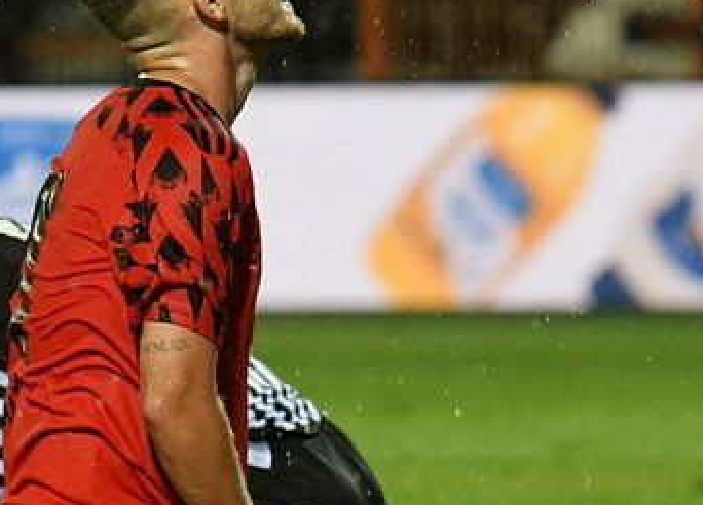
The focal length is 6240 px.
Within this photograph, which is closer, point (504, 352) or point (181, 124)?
point (181, 124)

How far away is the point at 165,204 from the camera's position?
913cm

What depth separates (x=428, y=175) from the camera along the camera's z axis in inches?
1545

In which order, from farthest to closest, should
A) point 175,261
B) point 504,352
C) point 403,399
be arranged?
1. point 504,352
2. point 403,399
3. point 175,261

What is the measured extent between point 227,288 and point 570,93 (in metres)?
30.4

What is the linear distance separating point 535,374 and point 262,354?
257 centimetres

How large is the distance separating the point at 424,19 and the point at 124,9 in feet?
113

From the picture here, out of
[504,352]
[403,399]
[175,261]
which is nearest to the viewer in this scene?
[175,261]

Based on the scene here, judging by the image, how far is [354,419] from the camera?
29.0 metres

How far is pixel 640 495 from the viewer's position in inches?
930

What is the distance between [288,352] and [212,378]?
88.1 feet

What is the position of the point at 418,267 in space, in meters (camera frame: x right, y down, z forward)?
(0.42, 0.10, 39.08)

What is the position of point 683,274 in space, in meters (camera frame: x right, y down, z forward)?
(2.07, 0.13, 38.94)

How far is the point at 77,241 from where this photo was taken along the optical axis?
9442 millimetres

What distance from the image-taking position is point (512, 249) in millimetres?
38930

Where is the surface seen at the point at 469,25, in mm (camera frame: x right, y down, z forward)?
(838, -1610, 44270)

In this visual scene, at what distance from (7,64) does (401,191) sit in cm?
511

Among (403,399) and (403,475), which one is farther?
(403,399)

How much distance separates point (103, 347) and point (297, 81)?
3248 centimetres

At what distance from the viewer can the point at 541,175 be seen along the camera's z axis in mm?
39003

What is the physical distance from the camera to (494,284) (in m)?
38.9

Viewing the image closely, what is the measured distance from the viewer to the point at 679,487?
79.5 feet
